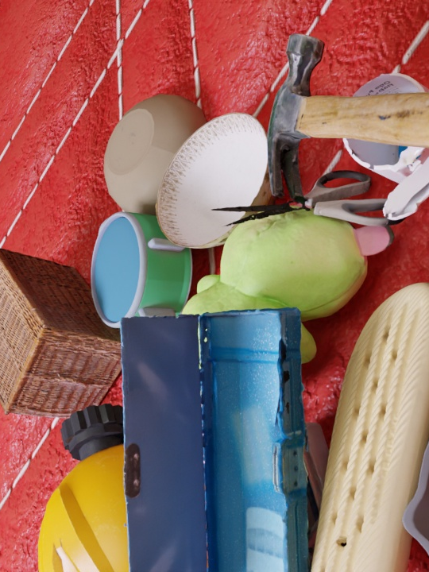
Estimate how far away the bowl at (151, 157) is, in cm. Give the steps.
Opposite edges: (183, 97), (120, 209)
Actual span across the view: about 14.9 cm
Apparent span = sqrt((183 - 120)^2 + (209 - 97)^2) = 129 px
Focal length: about 730 px
Distance = focal length * actual span / apparent span = 730 * 14.9 / 129 = 84.3 cm
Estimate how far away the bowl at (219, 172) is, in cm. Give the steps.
Opposite edges: (212, 119), (212, 247)
Actual span across the view: about 12.7 cm
Apparent span = 247 - 119 = 128 px
Distance = focal length * actual span / apparent span = 730 * 12.7 / 128 = 72.4 cm
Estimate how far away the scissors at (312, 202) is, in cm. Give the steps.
Opposite edges: (213, 209), (402, 219)
Actual span across the view: about 16.0 cm
Apparent span = sqrt((402 - 213)^2 + (219 - 209)^2) = 189 px
Distance = focal length * actual span / apparent span = 730 * 16.0 / 189 = 61.8 cm
